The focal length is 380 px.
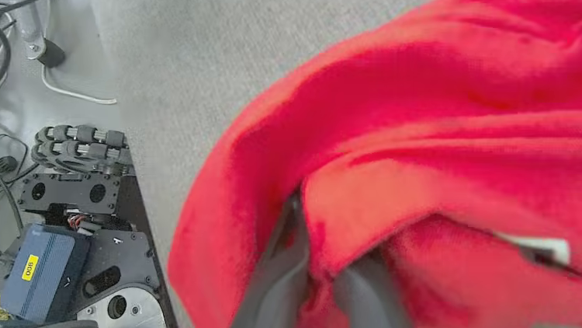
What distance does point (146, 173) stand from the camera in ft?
0.740

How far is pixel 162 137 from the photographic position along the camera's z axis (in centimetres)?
22.7

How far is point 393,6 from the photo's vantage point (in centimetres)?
18.5

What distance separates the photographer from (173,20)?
24.8 cm

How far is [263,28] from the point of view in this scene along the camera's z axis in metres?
0.214

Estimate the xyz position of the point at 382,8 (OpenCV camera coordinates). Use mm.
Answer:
(45, -77, 186)

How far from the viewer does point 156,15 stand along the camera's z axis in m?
0.256

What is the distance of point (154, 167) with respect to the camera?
224 mm

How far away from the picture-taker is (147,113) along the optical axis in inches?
9.39

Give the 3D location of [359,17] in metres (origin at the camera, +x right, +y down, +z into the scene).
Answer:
(0.034, -0.073, 0.190)

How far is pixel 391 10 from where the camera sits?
184 millimetres
